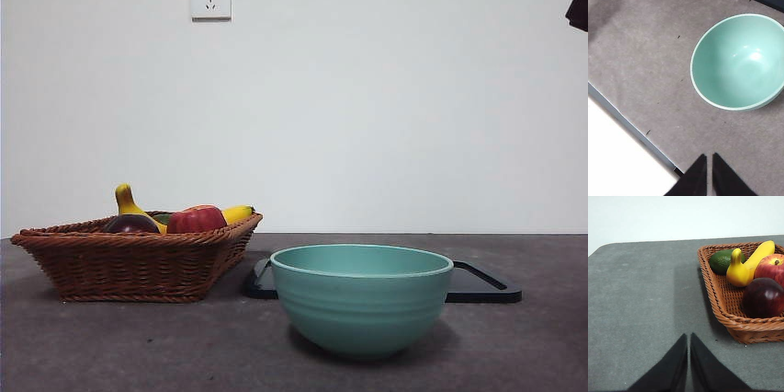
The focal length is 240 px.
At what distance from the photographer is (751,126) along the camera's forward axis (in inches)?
11.69

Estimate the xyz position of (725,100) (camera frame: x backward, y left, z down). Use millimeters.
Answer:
(-301, -49, 3)

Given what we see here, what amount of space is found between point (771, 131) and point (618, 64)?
11.02 inches

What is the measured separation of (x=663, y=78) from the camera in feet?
1.249

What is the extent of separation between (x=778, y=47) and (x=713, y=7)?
0.464 ft

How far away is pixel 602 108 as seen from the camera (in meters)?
0.419

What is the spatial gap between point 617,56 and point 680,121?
0.594ft

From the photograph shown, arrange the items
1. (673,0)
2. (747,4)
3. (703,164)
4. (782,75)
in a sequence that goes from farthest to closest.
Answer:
(673,0) > (747,4) > (782,75) > (703,164)

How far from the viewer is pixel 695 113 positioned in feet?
1.109

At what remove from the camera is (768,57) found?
12.13 inches

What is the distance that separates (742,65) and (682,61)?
0.318 ft

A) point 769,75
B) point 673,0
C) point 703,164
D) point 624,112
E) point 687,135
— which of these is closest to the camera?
point 703,164

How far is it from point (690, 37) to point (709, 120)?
0.141m

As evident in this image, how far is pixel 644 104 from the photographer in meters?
0.380

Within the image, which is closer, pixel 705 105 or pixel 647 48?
pixel 705 105

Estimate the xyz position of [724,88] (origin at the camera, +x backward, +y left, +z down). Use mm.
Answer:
(-317, -51, -12)

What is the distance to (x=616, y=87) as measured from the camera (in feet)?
1.363

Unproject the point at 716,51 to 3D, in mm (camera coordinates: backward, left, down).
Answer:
(-319, -41, -62)

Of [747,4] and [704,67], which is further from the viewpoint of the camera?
[747,4]

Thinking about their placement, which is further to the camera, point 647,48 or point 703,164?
point 647,48

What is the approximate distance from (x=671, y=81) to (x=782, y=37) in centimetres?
17.1

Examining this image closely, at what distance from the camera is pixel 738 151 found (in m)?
0.294

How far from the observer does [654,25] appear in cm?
42.6
